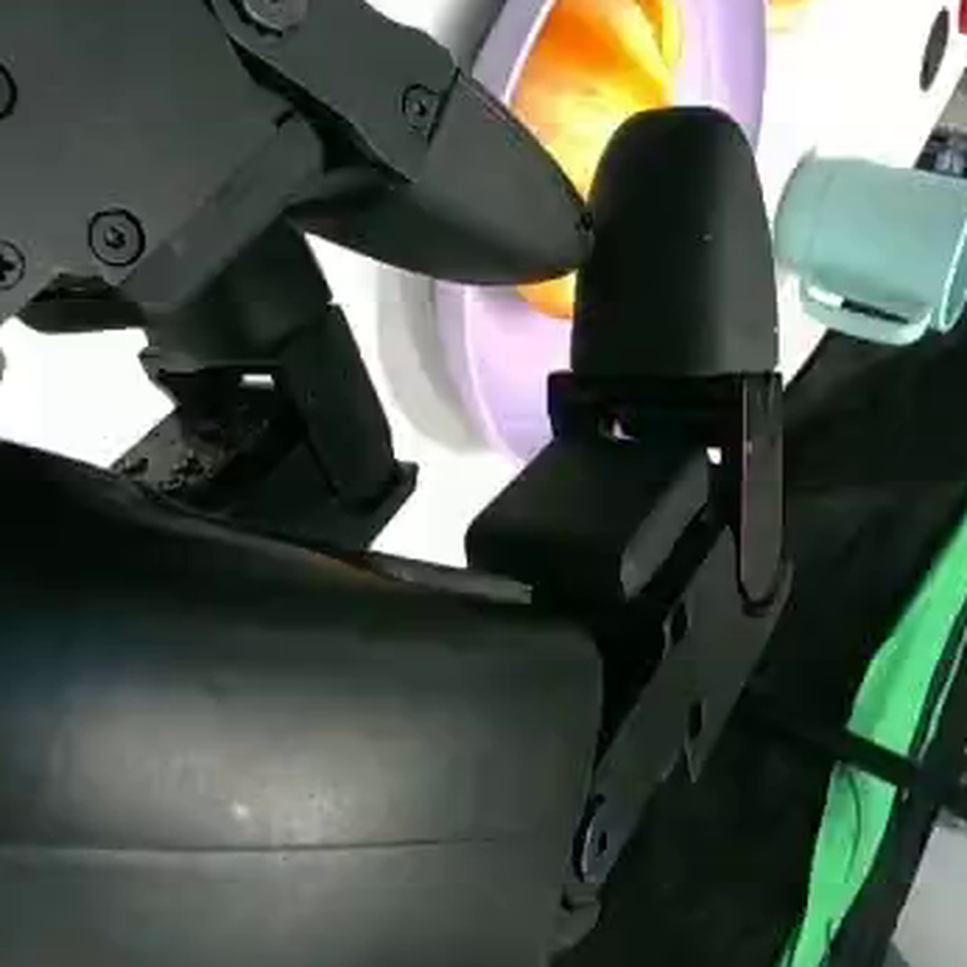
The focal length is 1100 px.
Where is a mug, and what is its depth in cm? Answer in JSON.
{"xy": [881, 244], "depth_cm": 53.5}
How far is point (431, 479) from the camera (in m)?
0.350
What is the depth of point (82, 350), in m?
0.221
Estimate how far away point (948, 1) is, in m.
0.720
